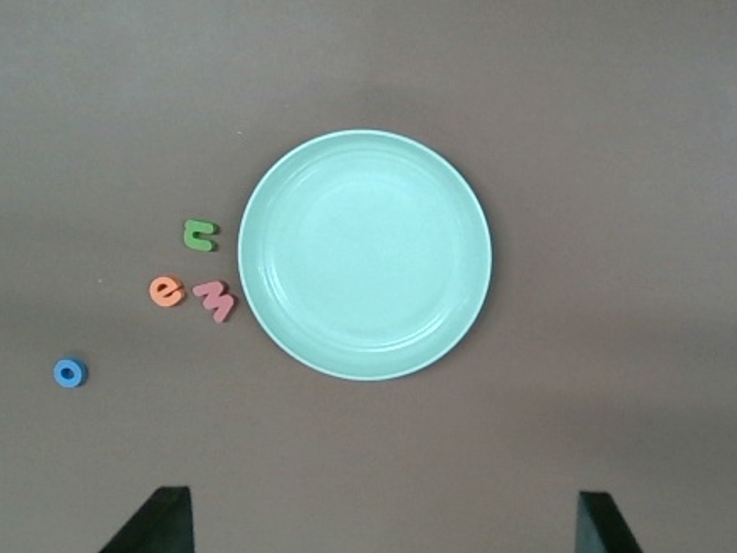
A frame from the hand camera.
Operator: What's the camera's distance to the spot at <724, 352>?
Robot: ~51.1 centimeters
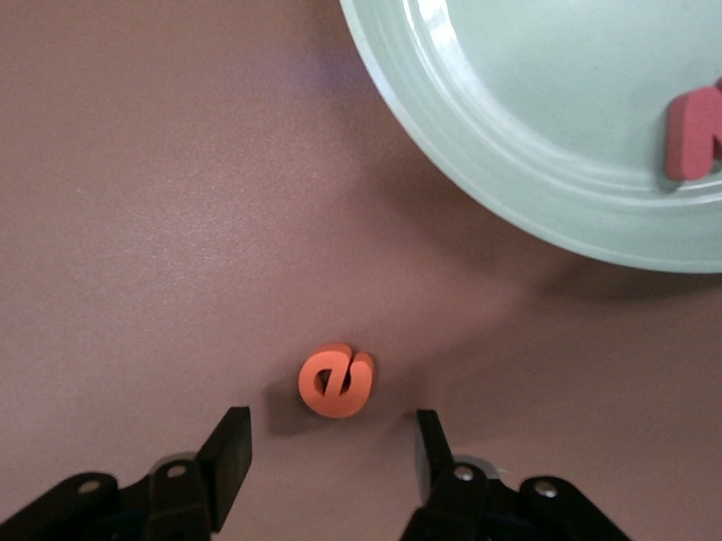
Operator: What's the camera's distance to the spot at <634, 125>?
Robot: ~13.0 centimeters
